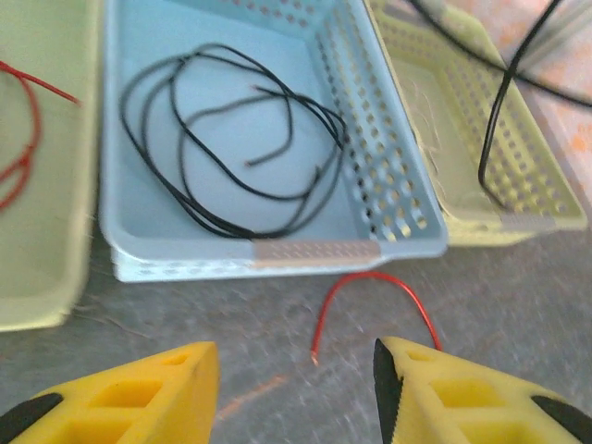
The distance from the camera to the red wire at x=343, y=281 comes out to 291 mm.
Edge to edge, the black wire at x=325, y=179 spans 180 mm.
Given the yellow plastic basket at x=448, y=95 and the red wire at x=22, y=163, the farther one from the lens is the yellow plastic basket.
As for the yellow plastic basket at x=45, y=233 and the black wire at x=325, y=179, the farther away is the black wire.
